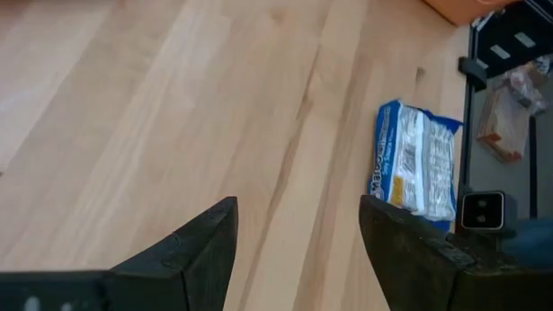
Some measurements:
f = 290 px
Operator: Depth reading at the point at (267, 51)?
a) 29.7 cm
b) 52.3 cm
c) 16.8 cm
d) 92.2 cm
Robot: a
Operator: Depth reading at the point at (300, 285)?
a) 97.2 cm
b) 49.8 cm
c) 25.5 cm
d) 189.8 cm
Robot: c
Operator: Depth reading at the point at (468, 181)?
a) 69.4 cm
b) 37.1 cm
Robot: b
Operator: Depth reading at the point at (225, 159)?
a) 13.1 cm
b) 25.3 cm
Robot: b
